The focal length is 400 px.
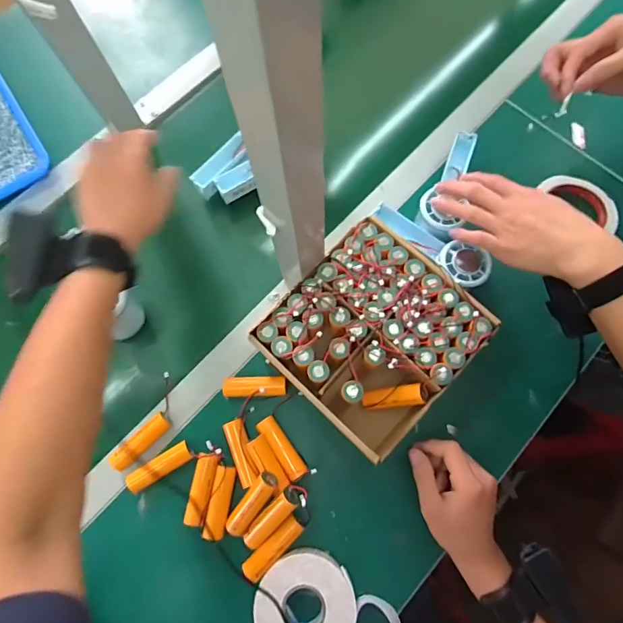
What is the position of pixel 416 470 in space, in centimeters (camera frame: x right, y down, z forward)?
(10.8, 16.2, 40.1)

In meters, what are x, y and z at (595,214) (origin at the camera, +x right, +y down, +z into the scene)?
(0.376, -0.128, 0.515)

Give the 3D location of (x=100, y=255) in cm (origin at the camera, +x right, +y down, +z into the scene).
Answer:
(-17.1, -4.5, 32.6)

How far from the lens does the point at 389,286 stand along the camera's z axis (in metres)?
0.420

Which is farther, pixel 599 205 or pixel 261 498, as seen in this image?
pixel 599 205

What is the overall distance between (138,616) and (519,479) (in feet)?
3.521

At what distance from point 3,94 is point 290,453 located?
63.8cm

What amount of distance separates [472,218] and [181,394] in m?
0.381

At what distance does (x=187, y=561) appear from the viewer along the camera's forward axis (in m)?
0.435

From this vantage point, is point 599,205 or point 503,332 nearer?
point 503,332

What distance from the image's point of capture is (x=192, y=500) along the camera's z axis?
1.374 feet

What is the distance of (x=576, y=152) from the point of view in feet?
1.763

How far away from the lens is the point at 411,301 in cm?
41.0

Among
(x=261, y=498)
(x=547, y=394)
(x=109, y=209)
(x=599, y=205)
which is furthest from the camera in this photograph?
(x=599, y=205)

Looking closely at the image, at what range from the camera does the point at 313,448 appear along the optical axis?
454 millimetres

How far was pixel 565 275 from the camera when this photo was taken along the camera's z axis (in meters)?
0.363

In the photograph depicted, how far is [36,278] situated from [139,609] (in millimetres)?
340

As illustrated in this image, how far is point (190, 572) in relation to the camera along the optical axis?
0.433m

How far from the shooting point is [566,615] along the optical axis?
28.69 inches

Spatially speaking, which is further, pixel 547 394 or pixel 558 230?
pixel 547 394

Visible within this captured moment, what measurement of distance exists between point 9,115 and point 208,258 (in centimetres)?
35.1

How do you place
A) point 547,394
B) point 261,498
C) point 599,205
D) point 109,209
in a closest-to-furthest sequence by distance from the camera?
point 109,209 < point 261,498 < point 547,394 < point 599,205

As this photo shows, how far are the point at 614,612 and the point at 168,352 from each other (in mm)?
876
